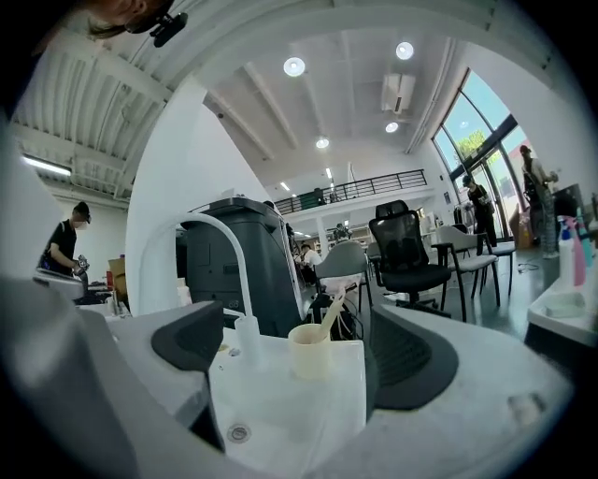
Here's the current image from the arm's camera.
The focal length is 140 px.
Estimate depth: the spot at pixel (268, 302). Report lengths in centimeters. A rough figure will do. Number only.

58

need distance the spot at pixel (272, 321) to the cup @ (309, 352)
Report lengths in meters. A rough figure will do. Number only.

0.40

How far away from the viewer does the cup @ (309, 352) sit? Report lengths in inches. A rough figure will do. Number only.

9

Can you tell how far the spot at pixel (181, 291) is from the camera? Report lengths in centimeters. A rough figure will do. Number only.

39

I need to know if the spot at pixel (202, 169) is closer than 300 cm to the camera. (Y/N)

Y

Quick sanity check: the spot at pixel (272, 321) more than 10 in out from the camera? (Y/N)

Y

